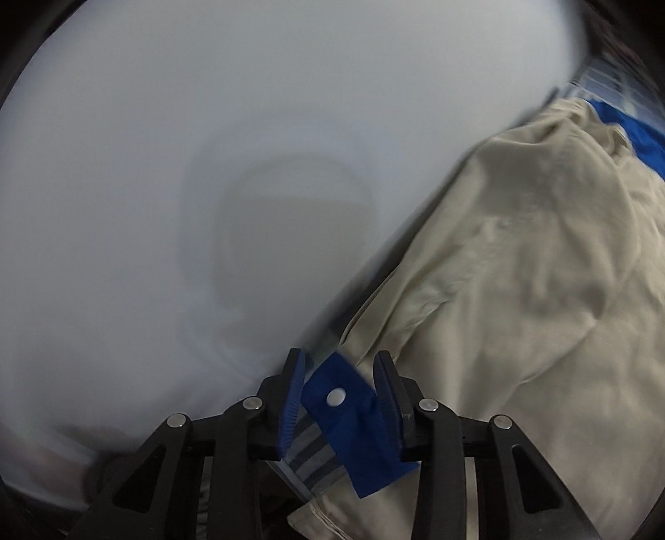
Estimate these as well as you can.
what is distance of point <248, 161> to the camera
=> 13.8 cm.
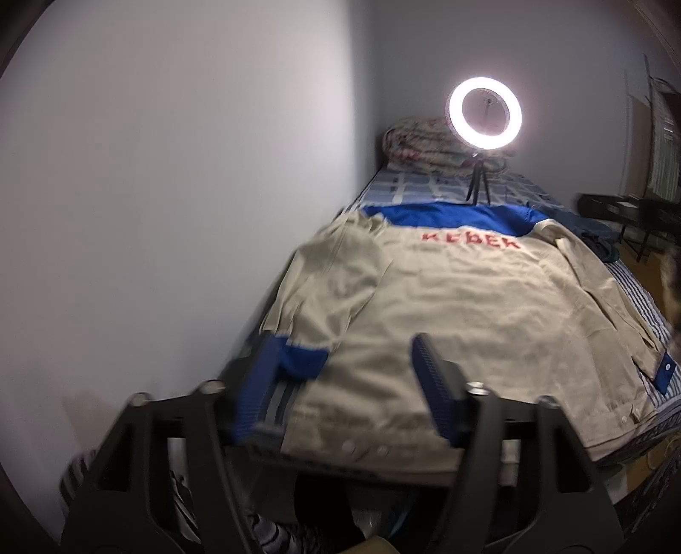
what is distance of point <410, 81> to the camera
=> 137.6 cm.
